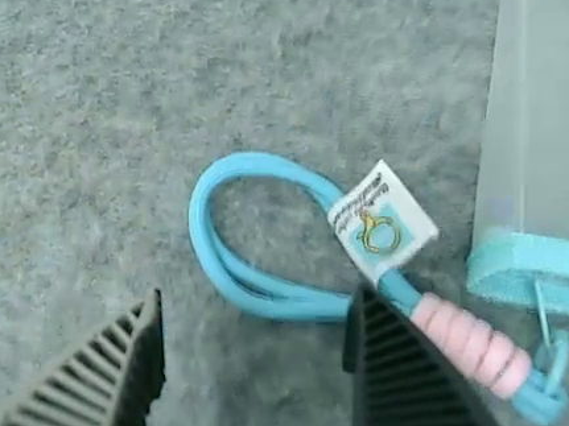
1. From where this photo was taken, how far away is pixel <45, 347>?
17.7 cm.
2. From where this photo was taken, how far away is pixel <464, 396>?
9.6 cm.
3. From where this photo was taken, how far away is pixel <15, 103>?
21.8 cm.
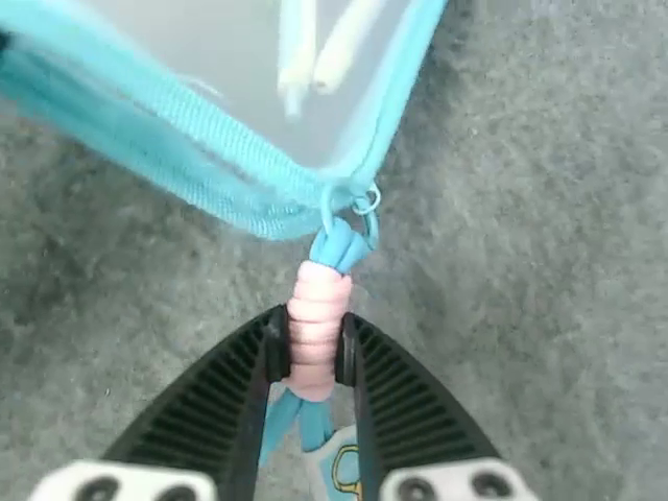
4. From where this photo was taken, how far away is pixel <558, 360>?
23.5 cm.
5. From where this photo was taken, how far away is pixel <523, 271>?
23.3 cm.
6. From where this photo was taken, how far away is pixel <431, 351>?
22.6 cm.
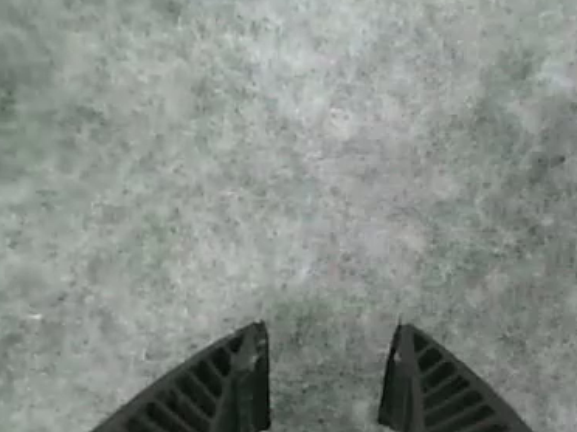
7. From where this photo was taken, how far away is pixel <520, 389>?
14.0 cm.
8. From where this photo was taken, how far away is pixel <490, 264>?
14.1 cm.
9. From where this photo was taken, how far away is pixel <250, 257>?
13.6 cm.
